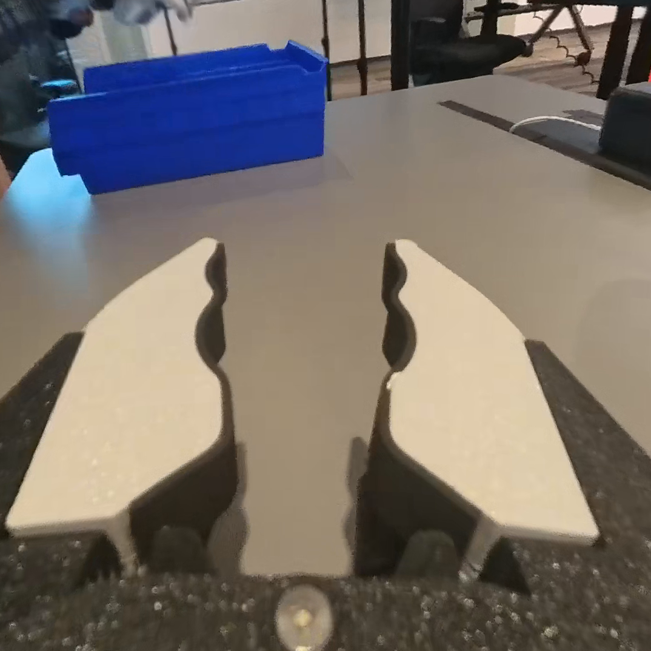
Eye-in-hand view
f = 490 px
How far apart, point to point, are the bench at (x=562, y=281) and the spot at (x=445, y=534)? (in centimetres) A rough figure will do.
29
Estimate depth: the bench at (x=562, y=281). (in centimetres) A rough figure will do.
32
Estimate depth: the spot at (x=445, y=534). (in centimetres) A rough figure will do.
7
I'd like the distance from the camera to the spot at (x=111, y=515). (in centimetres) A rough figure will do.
6
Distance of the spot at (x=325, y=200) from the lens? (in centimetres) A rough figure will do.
45
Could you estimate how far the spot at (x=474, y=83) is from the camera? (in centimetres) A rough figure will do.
77
